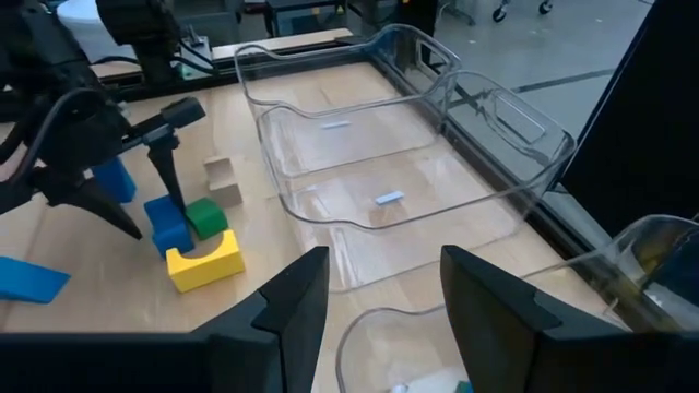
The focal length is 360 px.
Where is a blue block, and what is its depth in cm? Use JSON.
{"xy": [33, 283], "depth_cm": 31.3}
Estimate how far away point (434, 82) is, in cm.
46.6
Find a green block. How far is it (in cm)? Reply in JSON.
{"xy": [204, 214], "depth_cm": 35.4}
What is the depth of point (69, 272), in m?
0.33
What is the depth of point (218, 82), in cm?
60.3
